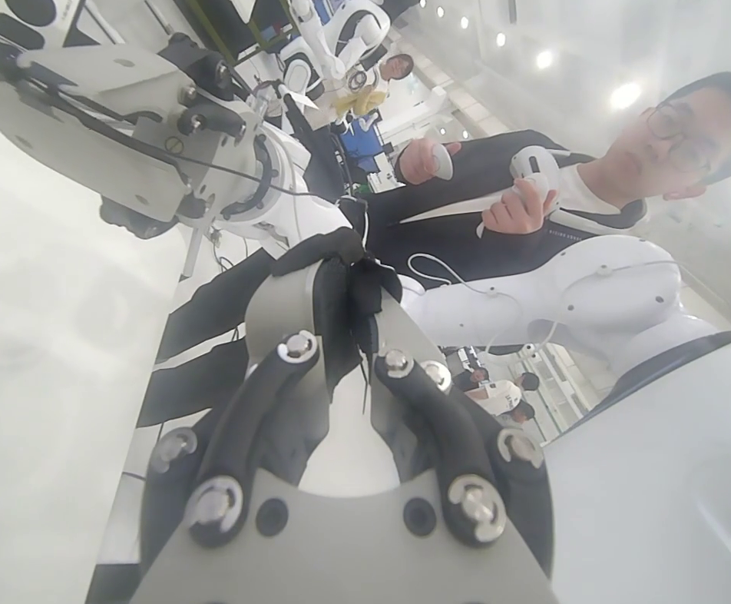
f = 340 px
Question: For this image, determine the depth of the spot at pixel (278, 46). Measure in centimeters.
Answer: Estimated at 290.1 centimeters.

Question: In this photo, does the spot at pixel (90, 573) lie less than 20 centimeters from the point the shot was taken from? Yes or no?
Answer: No.

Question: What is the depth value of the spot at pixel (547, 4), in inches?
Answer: Looks like 163.4 inches.

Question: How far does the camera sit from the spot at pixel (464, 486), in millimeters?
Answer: Somewhere near 66 millimeters.

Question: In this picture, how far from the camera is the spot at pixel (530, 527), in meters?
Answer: I'd say 0.067 meters.

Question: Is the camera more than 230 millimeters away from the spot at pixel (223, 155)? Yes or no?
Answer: No.

